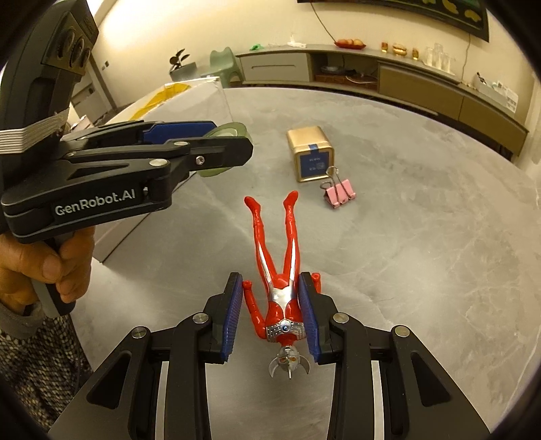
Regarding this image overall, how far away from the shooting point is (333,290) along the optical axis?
0.17 meters

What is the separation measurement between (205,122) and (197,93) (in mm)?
136

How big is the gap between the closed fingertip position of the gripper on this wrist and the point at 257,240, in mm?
28

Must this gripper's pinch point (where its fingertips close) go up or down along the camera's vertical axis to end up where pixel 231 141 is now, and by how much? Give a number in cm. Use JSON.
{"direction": "up", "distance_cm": 8.4}

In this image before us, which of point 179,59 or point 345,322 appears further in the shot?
point 179,59

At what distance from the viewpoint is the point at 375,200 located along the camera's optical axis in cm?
21.4

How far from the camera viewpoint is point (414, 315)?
13.6cm

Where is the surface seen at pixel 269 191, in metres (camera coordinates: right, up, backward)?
(0.002, 0.039, -0.251)

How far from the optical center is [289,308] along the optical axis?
10.8 cm

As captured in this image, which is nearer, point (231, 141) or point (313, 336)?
point (313, 336)

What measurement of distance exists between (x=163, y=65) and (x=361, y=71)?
8.487 feet

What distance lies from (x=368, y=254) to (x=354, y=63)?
1708 millimetres

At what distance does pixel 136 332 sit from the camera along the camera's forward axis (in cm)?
6.3

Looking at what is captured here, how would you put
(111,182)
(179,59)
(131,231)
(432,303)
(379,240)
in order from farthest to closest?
(179,59), (131,231), (379,240), (432,303), (111,182)

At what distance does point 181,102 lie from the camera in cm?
22.4

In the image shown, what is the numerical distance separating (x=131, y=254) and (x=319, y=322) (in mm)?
259

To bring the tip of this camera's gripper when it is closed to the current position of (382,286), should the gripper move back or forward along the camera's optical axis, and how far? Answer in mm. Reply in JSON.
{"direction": "forward", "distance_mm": 30}

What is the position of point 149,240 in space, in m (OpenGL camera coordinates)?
(-0.156, -0.022, -0.243)

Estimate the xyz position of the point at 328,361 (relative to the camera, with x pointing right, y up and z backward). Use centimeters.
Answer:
(2.3, -5.2, -6.4)

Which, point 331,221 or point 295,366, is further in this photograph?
point 331,221

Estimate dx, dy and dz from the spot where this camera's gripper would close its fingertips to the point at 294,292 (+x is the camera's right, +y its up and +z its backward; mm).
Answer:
(14, -3, 15)

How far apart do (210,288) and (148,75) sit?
146.30 inches

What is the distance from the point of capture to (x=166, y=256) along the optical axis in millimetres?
223

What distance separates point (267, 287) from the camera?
0.391ft

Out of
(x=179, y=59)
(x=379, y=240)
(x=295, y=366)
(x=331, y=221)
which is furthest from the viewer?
(x=179, y=59)

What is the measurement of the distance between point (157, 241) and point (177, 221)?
0.04 metres

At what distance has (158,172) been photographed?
65mm
